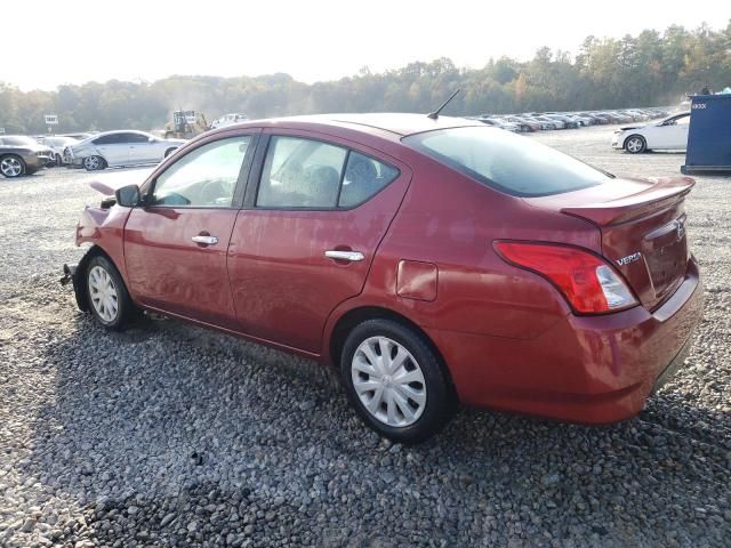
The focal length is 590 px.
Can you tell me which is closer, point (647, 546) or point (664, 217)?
point (647, 546)

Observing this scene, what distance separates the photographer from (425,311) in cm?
272

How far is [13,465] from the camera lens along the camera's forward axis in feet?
9.98

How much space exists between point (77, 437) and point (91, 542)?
0.92m

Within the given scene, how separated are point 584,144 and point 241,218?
26319 millimetres

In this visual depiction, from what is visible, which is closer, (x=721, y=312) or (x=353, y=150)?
(x=353, y=150)

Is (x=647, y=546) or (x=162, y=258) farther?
(x=162, y=258)

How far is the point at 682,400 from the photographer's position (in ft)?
10.9

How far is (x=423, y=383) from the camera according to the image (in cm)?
287

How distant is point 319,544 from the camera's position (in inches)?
95.6

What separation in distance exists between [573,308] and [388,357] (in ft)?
3.18

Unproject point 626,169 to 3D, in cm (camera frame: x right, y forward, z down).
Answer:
(663, 1506, -265)

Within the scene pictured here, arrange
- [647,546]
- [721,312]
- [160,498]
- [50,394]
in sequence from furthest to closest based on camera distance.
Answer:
1. [721,312]
2. [50,394]
3. [160,498]
4. [647,546]

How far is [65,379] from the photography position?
3.97 meters

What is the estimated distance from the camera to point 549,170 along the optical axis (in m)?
3.18

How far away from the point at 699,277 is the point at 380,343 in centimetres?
174

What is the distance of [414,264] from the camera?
2.73m

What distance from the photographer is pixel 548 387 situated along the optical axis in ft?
8.24

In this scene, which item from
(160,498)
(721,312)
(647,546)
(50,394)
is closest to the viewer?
(647,546)

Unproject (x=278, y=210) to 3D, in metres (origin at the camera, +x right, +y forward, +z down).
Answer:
(-0.49, 3.36, -0.36)

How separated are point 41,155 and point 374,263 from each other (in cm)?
2074

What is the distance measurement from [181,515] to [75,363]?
2.05m

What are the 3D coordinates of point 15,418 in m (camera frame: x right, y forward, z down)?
(-2.07, 3.50, 0.85)
